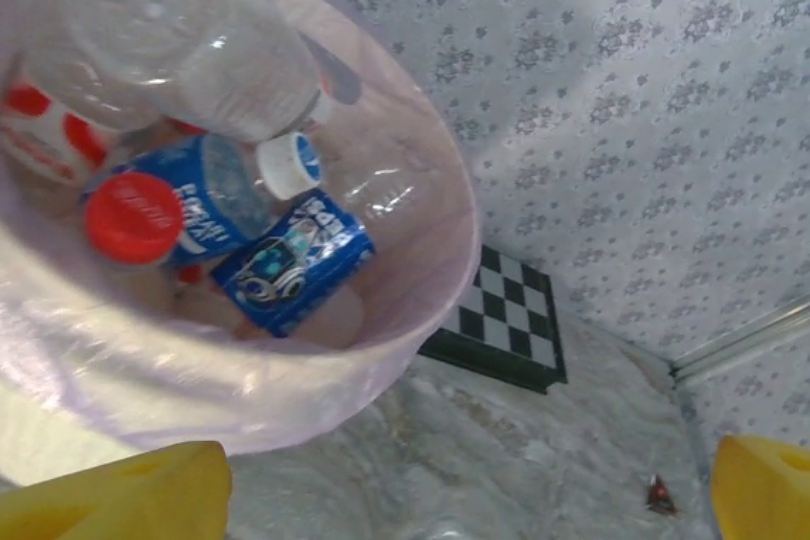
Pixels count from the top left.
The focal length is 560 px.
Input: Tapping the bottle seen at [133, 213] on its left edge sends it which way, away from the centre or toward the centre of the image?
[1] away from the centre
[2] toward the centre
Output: 2
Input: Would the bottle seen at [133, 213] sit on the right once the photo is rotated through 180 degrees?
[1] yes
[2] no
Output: 1
